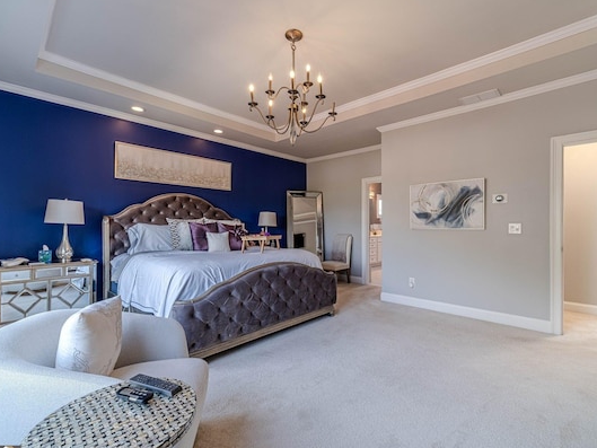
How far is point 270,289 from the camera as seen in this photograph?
319 centimetres

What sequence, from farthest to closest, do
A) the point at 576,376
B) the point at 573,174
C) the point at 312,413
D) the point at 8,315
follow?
the point at 573,174 → the point at 8,315 → the point at 576,376 → the point at 312,413

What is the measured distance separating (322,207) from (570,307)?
14.6 feet

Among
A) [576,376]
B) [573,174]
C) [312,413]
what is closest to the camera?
[312,413]

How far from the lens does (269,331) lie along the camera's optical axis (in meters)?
3.21

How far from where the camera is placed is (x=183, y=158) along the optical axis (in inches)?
193

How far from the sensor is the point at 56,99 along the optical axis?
3769 millimetres

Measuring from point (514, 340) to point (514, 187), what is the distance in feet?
5.54

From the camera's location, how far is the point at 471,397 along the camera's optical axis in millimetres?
2036

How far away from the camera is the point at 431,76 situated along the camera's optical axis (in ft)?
11.1

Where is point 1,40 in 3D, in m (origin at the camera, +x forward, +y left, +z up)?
(2.64, 2.44, 1.51)

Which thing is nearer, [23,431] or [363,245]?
[23,431]

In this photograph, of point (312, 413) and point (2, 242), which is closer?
point (312, 413)

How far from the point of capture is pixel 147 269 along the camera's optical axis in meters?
3.11

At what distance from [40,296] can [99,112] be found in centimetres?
234

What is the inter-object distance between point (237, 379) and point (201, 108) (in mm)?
3554

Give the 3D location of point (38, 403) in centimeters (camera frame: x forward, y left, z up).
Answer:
(105, 87, -60)

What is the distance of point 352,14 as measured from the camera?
2.40m

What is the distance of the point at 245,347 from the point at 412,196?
9.79 feet

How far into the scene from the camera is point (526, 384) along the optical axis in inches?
86.0

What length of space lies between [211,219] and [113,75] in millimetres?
2303

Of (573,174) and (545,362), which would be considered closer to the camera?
(545,362)

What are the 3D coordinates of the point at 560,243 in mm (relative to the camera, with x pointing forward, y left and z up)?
(3144, -2796, -208)
